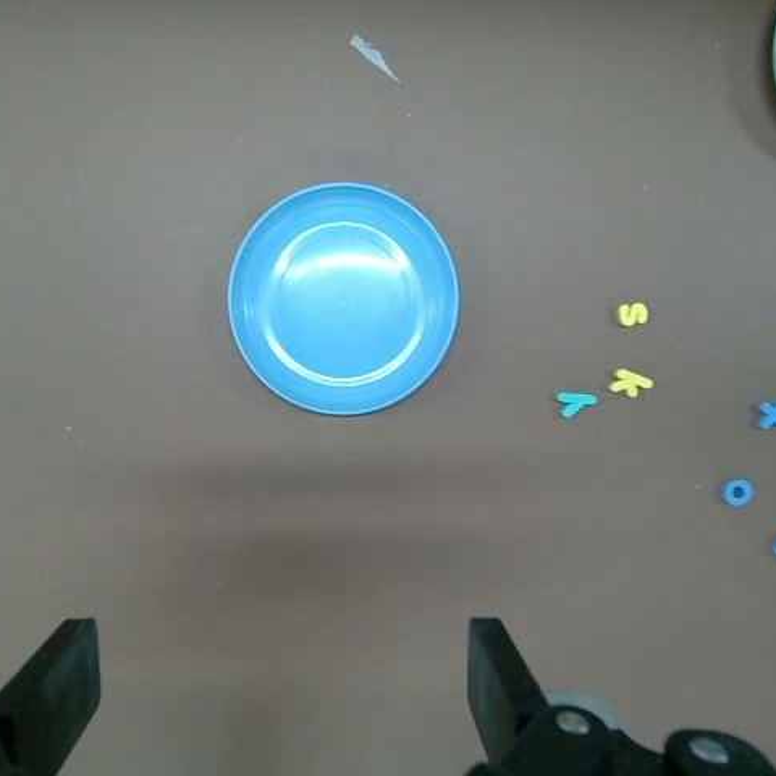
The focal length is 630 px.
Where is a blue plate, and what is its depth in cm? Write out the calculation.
Location: (343, 299)
Edges: (262, 217), (424, 380)
Size in the image = sqrt((424 - 262)^2 + (380 - 217)^2) = 230 px
Actual size ≈ 19.8 cm
Depth = focal length * actual size / size in the image = 630 * 19.8 / 230 = 54.2 cm
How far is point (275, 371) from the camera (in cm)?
55.4
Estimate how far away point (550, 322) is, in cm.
56.2
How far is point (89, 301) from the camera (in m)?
0.566
